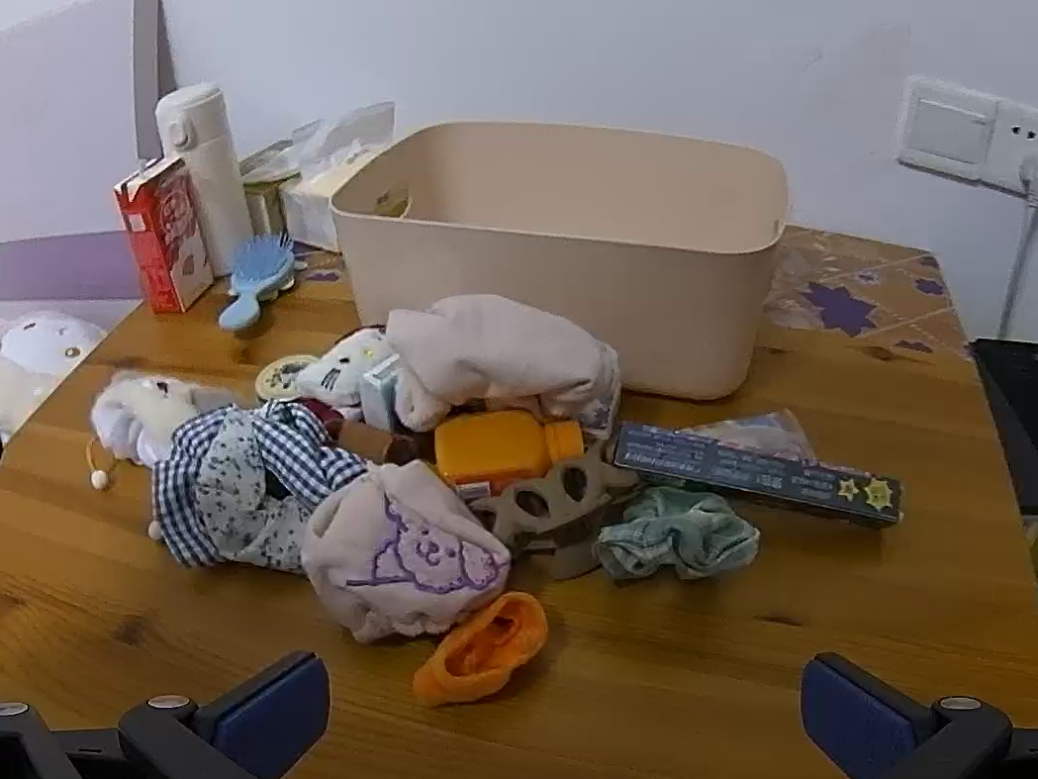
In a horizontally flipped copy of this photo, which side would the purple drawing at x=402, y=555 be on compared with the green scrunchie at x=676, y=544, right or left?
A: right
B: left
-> A
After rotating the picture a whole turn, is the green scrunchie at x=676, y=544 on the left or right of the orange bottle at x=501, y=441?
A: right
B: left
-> A
